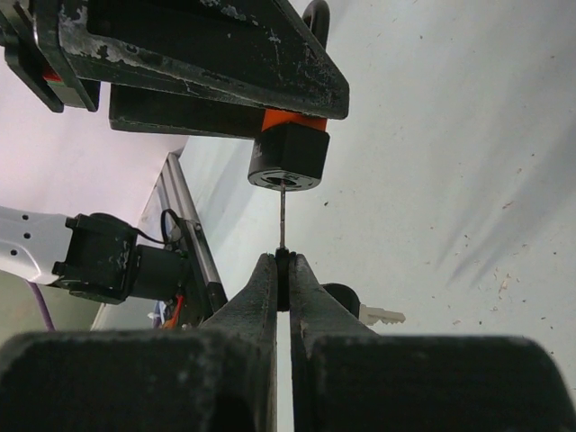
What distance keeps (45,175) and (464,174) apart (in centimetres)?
69.0

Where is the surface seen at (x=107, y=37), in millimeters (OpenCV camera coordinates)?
(-44, -44, 94)

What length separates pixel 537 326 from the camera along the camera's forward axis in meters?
0.163

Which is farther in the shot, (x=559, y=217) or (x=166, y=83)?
(x=559, y=217)

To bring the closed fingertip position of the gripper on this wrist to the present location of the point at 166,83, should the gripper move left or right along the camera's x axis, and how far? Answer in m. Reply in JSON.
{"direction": "left", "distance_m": 0.033}

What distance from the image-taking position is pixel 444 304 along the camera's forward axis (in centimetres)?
19.9

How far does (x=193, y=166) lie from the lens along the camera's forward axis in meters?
0.591

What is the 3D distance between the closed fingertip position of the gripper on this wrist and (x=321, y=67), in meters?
0.071

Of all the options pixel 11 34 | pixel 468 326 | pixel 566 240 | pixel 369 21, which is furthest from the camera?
pixel 369 21

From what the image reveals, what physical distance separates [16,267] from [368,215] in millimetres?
329

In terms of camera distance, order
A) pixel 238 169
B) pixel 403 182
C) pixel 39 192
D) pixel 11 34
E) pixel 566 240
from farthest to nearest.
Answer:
pixel 39 192
pixel 238 169
pixel 403 182
pixel 566 240
pixel 11 34

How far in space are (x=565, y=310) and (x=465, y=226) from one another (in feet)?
0.197

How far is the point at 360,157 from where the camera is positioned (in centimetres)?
28.3

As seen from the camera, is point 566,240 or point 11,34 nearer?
point 11,34

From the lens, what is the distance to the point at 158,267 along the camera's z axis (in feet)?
1.459

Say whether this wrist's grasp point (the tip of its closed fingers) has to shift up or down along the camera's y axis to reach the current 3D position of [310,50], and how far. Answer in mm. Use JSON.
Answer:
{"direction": "up", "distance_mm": 69}

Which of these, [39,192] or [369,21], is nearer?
[369,21]

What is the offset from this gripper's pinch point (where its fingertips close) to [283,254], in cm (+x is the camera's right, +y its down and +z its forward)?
(0.0, -0.4, -1.1)

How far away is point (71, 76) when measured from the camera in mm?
103

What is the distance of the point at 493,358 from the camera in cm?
3.3

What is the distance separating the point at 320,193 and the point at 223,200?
0.186 metres

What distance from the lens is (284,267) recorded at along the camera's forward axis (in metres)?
0.126

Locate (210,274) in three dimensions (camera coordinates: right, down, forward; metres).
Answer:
(-0.088, 0.065, 0.434)

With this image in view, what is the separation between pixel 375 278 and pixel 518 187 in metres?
0.096

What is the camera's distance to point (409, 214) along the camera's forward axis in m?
0.234

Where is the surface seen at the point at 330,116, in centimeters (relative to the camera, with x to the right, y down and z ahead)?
(1.4, -3.3, 12.7)

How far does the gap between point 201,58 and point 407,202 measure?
16.7 centimetres
